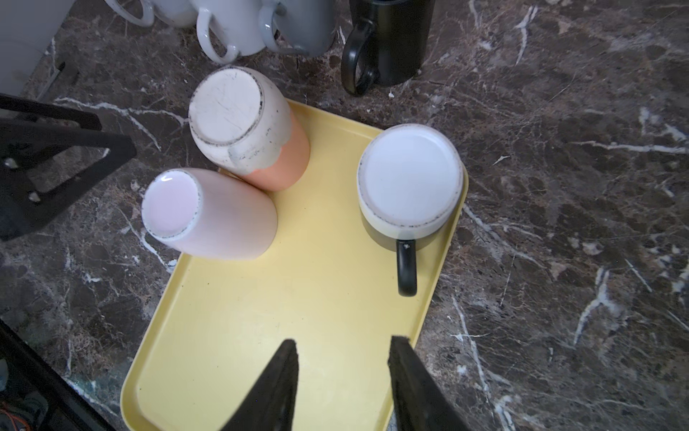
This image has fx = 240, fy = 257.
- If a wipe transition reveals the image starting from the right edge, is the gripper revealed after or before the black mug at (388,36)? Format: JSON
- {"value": "after"}
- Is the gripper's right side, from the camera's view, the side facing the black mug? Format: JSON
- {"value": "yes"}
